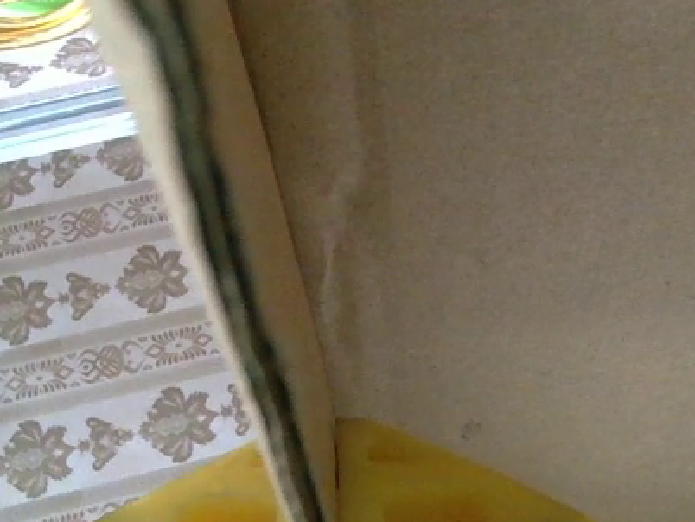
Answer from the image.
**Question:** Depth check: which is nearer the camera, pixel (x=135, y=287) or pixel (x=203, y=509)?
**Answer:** pixel (x=203, y=509)

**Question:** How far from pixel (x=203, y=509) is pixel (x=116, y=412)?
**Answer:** 0.615 metres

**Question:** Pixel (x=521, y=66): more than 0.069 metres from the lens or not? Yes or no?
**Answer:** yes

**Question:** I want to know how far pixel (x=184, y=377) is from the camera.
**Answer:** 0.650 metres

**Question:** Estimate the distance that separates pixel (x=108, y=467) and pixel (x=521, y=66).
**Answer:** 0.629 metres

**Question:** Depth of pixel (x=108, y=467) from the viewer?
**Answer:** 0.632 metres

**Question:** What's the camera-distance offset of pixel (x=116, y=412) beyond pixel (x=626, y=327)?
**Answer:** 0.506 metres

